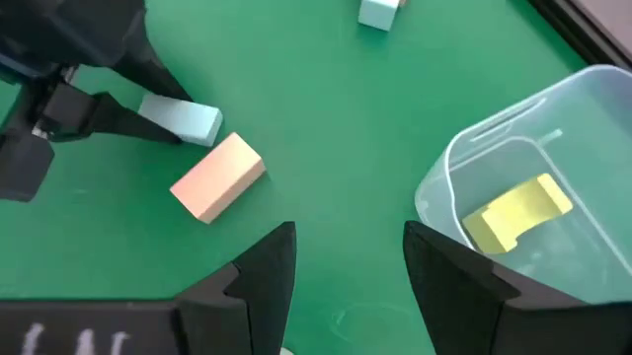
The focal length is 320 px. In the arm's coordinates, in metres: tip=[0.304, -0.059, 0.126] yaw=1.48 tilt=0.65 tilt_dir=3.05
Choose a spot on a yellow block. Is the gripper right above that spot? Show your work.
Yellow block: pixel (534, 202)
Going straight down, the gripper lands at: (331, 255)
Offset right in the image ≈ 0.141 m
Offset up in the image ≈ 0.034 m
Image right, in the arm's axes = (cos(yaw), sin(yaw)) = (cos(1.48), sin(1.48)) = (0.091, 0.996)
Image up, in the arm's axes = (-sin(yaw), cos(yaw)) = (-0.996, 0.091)
Move = offset right × image right + offset up × image up = 0.141 × (0.091, 0.996) + 0.034 × (-0.996, 0.091) = (-0.021, 0.144) m
Goal = tip + move = (0.304, -0.059) + (-0.021, 0.144) = (0.283, 0.085) m
Length of the move = √((-0.021)² + 0.144²) = 0.146 m
Lined up (within 0.02 m)? 0.146 ≥ 0.02, so no
